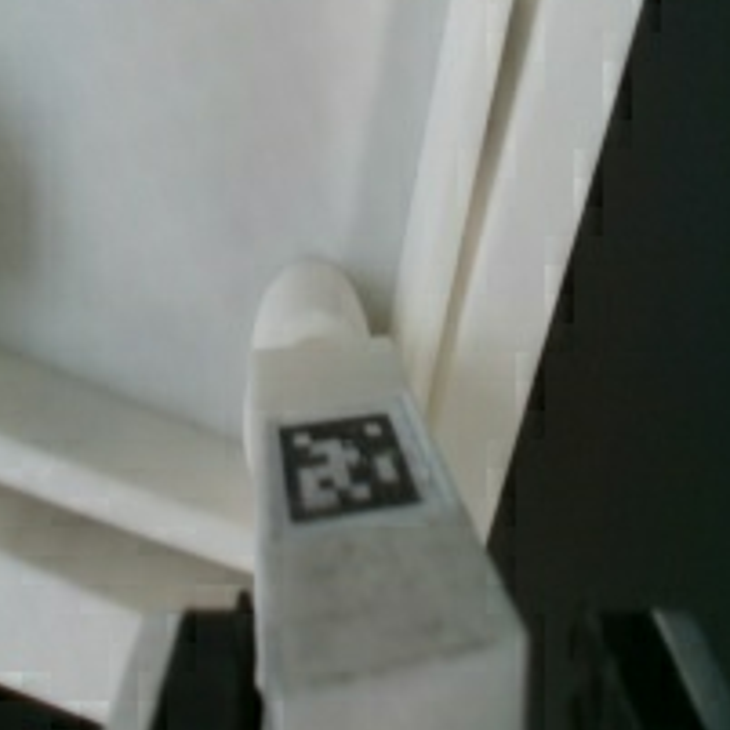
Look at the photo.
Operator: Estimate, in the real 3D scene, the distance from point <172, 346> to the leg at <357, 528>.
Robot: ~3.3 inches
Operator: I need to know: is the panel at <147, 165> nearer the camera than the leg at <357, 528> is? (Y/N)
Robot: N
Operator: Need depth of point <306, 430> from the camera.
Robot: ~4.3 inches
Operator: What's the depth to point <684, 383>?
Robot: ~7.0 inches
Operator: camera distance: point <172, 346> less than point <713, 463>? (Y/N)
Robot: Y
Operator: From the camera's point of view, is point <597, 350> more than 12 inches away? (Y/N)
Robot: N
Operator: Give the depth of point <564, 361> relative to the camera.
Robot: ~6.8 inches
